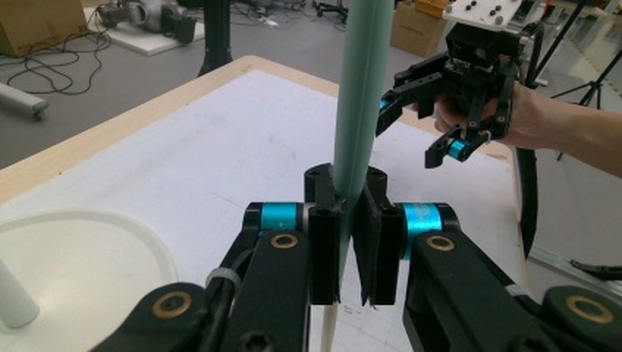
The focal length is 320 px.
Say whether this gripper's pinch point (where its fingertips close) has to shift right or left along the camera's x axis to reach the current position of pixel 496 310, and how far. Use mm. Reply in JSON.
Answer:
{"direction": "right", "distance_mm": 20}

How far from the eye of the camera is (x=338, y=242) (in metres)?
0.083

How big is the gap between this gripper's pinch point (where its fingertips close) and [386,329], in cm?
21.8

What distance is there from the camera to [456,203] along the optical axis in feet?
1.404

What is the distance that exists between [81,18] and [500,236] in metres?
2.555

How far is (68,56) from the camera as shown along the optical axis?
5.947ft

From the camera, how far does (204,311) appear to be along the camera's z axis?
0.053 metres

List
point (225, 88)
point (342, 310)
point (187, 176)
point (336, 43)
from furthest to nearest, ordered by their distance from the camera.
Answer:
point (336, 43)
point (225, 88)
point (187, 176)
point (342, 310)

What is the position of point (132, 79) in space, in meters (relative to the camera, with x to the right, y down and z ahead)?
(-0.982, -0.523, 1.745)

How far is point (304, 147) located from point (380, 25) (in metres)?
0.395

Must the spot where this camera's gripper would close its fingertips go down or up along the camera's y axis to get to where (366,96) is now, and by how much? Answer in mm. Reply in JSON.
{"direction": "up", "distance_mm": 26}

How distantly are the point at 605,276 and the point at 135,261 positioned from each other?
1.598 metres

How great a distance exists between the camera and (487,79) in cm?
28.4

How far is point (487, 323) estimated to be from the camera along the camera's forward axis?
50 mm

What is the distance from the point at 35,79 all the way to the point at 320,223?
2102 millimetres

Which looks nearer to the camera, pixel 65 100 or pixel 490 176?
pixel 490 176

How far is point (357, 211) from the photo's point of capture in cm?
9.5

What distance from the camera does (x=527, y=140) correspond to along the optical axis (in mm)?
338

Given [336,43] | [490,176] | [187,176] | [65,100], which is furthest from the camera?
[336,43]

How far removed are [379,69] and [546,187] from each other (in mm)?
1965

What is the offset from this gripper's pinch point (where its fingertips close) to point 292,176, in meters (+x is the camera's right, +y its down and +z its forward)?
(-0.033, -0.004, 0.297)

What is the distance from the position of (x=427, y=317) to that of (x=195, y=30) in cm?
265.8

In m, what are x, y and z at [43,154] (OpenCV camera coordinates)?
(-0.324, -0.024, 0.382)

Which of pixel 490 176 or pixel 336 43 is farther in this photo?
pixel 336 43

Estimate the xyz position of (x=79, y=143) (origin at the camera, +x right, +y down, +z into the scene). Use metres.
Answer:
(-0.301, -0.041, 0.412)

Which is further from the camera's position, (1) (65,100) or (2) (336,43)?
(2) (336,43)

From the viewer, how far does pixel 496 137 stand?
0.292 meters
